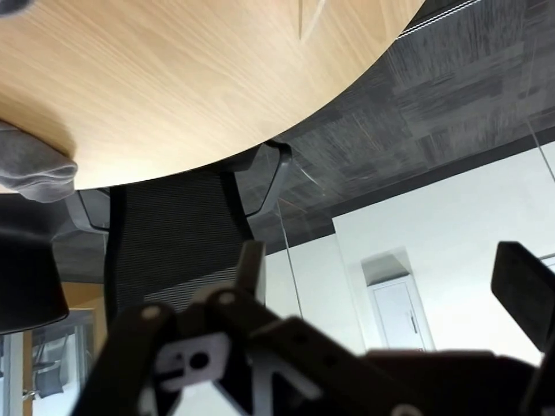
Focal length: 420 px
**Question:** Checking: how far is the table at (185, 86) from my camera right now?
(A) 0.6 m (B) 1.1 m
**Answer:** (A)

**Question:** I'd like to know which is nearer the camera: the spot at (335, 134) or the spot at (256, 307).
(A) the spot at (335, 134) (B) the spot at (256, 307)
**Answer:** (B)

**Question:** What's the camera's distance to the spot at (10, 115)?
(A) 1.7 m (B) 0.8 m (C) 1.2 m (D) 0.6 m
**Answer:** (D)

